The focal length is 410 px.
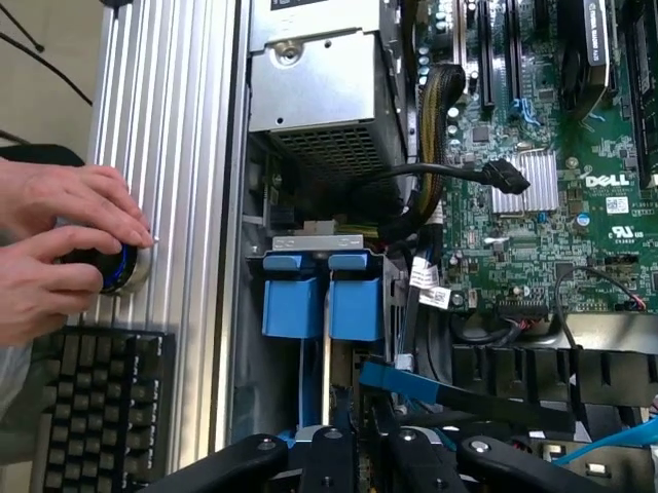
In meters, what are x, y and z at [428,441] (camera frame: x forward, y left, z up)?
(0.098, -0.024, -0.046)

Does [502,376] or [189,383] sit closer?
[502,376]

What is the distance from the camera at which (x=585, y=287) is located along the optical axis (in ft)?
0.912

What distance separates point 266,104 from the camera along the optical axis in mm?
198

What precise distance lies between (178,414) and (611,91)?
43.9 cm

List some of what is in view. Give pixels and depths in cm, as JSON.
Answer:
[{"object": "disk", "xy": [411, 385], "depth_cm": 15.1}, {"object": "keyboard", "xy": [98, 410], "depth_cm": 35.2}]

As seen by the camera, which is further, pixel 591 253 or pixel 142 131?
pixel 142 131

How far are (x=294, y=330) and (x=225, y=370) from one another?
0.114 ft

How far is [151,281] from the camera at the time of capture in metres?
0.401

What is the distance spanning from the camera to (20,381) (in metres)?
0.387

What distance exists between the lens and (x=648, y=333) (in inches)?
10.92

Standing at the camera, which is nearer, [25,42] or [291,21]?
[291,21]

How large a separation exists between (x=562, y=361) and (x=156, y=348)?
31.2 cm

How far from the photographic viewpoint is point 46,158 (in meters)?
1.037

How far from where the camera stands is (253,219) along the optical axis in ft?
0.670

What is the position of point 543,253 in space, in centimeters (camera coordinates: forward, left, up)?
(28.8, -15.4, -0.1)

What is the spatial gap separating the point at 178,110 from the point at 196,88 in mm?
30

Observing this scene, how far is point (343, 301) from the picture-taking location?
0.183 meters
